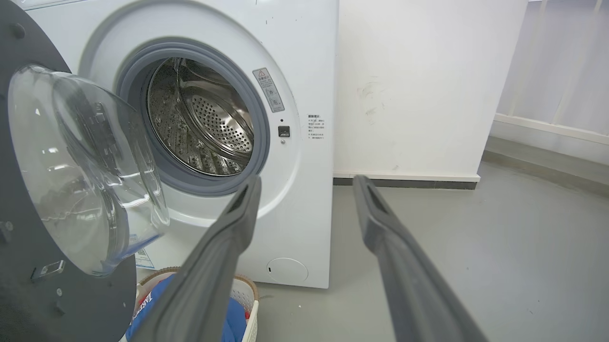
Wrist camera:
camera proximity the point at (x=390, y=158) vs the point at (x=531, y=122) = point at (x=390, y=158)
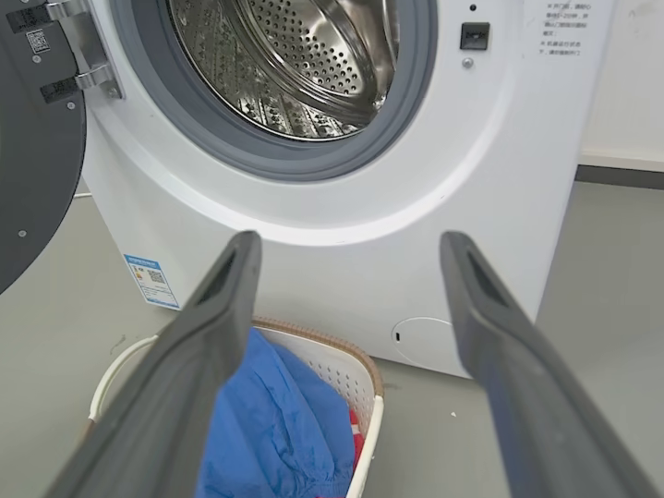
camera proximity the point at (x=435, y=90) vs the point at (x=308, y=150) = point at (x=435, y=90)
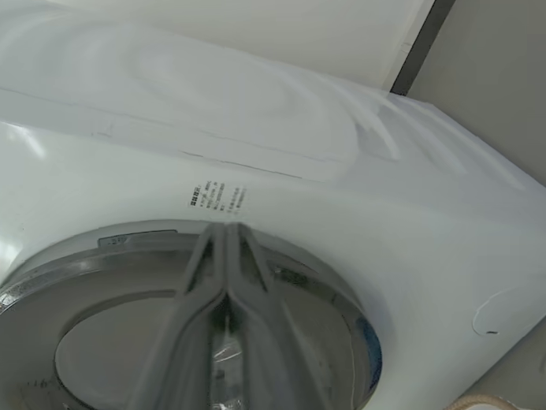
camera proximity the point at (x=491, y=108) vs the point at (x=344, y=137) = point at (x=344, y=137)
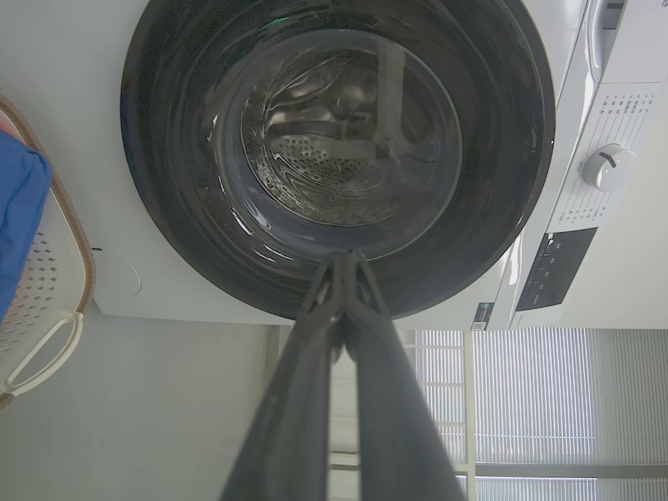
camera proximity the point at (x=207, y=350) vs the point at (x=506, y=242) = point at (x=506, y=242)
